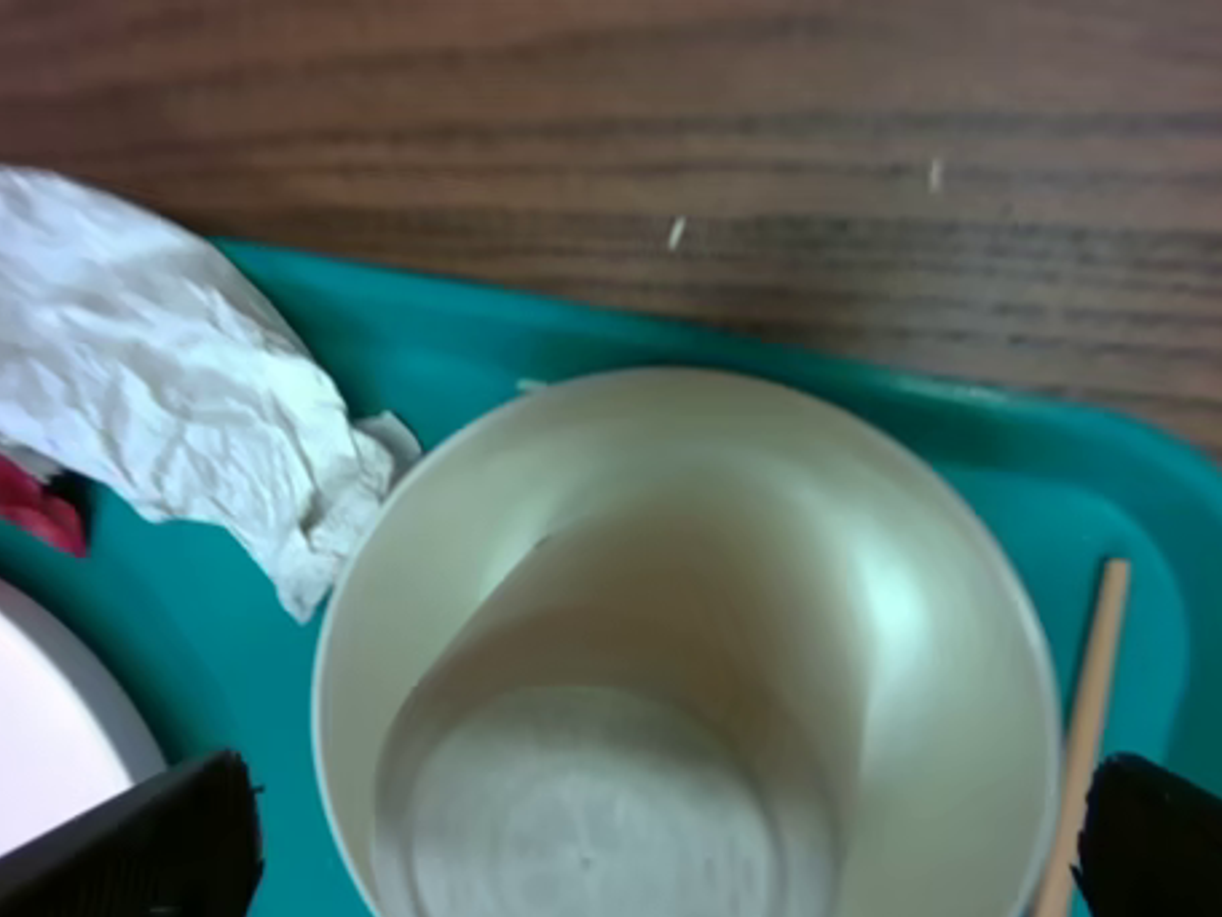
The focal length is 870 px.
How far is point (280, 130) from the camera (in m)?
0.189
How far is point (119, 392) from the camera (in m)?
0.159
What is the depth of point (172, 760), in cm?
20.7
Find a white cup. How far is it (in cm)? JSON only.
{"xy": [676, 668], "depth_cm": 9.7}
